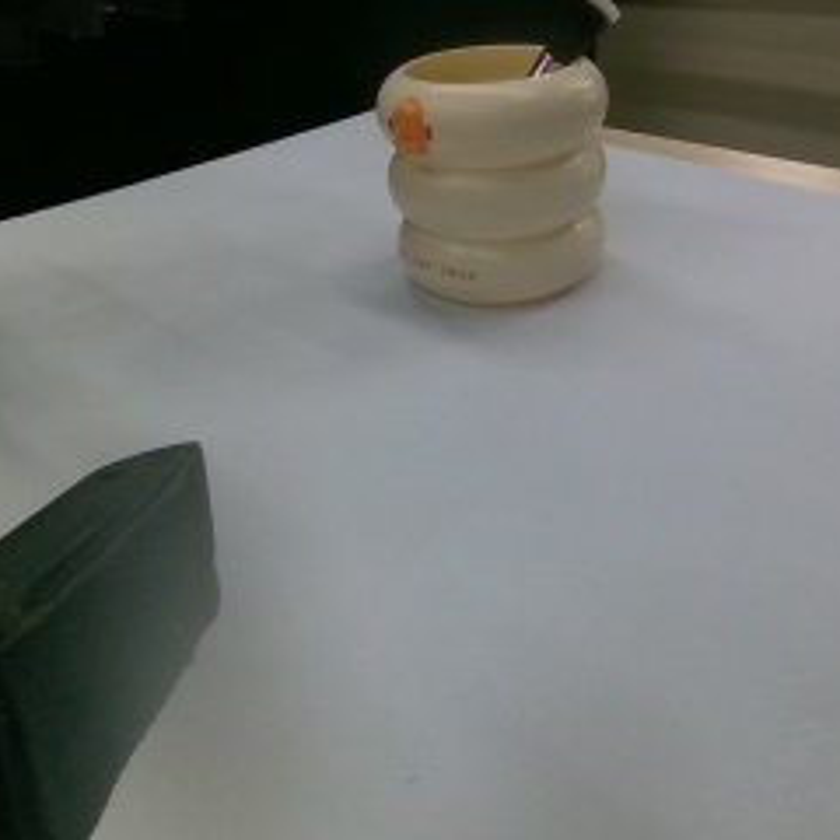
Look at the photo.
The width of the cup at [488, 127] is 95 mm.
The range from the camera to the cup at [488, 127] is 304 mm.
